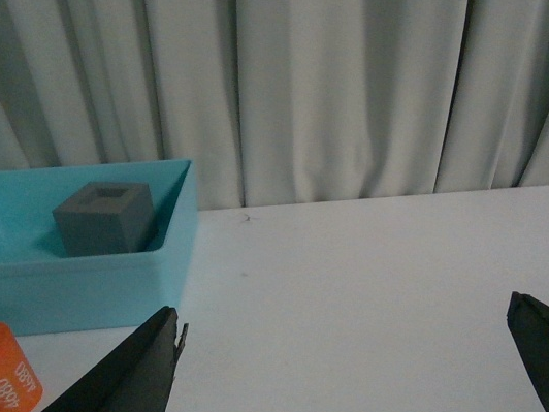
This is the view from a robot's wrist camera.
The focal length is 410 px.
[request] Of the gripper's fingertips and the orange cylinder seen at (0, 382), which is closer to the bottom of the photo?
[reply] the orange cylinder seen at (0, 382)
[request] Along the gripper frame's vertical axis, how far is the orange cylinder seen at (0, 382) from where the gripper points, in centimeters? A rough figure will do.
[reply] 22 down
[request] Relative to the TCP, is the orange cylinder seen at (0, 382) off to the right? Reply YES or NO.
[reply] NO
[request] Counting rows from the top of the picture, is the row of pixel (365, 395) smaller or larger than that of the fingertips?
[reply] larger
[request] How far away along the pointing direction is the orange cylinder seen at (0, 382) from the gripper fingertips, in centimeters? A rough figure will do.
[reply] 15
